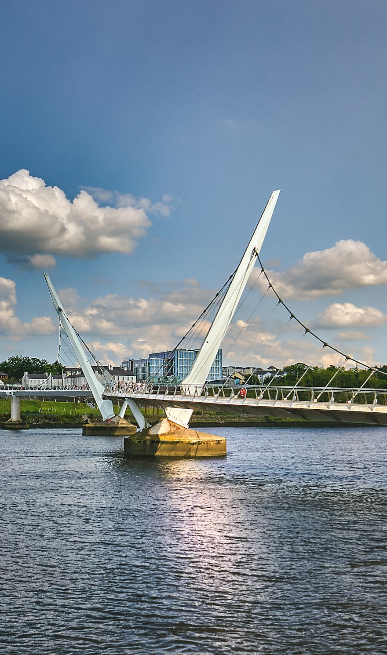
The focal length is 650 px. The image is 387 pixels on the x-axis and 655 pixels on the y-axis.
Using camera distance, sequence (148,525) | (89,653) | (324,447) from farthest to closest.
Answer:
(324,447)
(148,525)
(89,653)

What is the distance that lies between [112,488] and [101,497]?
345 centimetres

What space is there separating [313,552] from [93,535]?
7736 mm

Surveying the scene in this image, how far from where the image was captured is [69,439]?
7779 cm

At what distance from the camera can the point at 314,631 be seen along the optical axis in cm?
1318

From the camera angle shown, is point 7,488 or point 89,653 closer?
point 89,653

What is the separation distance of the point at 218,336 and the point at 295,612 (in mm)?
34657

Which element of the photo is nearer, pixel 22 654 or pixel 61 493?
pixel 22 654

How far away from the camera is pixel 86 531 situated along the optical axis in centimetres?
2346

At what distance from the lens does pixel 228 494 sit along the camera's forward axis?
107 feet

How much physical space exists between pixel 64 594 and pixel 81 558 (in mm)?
3707

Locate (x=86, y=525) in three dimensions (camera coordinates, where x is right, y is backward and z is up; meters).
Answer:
(-4.04, -24.65, -7.52)

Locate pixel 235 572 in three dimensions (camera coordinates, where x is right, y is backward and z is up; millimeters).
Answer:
(1170, -17849, -6753)

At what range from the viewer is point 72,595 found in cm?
1564

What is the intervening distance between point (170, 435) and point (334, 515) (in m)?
26.8

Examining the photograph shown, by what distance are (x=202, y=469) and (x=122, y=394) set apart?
2426 centimetres

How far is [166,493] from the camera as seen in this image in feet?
110

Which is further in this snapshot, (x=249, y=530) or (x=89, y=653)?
(x=249, y=530)

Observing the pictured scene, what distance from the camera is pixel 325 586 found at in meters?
16.3

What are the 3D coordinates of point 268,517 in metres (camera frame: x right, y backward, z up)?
(3.05, -26.37, -7.73)

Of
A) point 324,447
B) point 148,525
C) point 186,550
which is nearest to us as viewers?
point 186,550

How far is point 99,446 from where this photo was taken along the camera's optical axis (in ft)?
218

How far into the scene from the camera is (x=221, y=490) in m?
34.2
